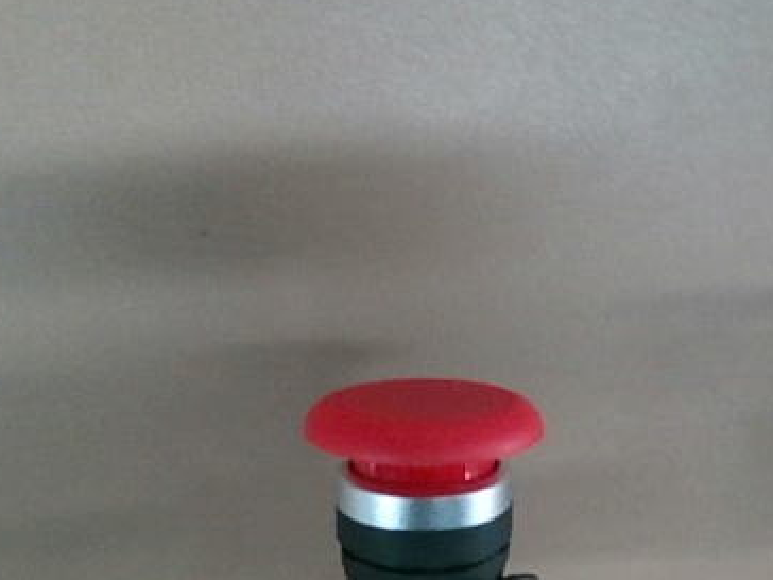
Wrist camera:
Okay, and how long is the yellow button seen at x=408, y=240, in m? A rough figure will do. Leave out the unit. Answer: yellow button not visible
